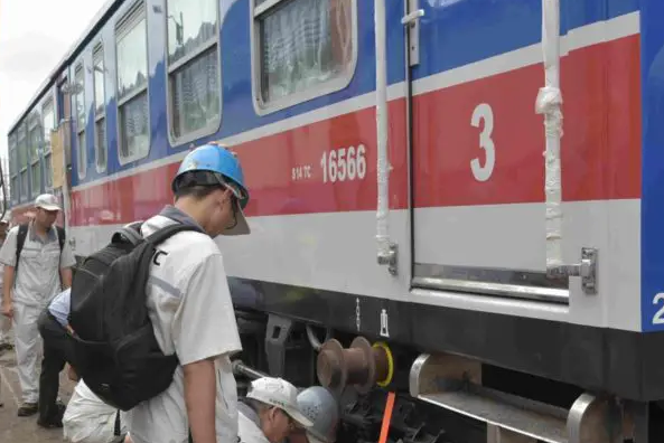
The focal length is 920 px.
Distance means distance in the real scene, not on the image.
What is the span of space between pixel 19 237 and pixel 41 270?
1.05 feet

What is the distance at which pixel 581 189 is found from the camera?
8.44 ft

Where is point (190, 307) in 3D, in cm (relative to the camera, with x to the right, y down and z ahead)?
(-42, 25, 267)

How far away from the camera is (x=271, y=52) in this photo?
177 inches

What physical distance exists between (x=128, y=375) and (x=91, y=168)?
267 inches

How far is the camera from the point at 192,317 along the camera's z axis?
8.75ft

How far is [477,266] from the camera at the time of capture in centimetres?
299

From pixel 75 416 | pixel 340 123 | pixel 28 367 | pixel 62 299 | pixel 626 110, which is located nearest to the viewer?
pixel 626 110

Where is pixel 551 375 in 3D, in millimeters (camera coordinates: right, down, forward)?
(633, 446, 2684)

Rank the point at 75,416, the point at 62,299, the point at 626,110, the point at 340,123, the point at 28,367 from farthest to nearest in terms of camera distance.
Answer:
the point at 28,367 > the point at 75,416 > the point at 62,299 > the point at 340,123 > the point at 626,110

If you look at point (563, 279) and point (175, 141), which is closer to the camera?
point (563, 279)

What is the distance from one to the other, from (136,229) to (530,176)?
123 centimetres

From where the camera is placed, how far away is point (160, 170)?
20.8 feet

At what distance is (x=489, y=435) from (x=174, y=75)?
12.6 ft

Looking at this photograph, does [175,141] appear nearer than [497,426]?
No

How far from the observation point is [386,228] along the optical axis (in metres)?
3.38

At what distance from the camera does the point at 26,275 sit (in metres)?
7.37

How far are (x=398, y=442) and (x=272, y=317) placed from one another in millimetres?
1372

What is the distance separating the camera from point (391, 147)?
345 centimetres

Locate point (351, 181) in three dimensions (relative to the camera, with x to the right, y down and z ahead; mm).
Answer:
(75, -160, 3750)

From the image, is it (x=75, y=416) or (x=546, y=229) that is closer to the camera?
(x=546, y=229)

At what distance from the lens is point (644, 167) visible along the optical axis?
95.9 inches

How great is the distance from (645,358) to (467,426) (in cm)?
98
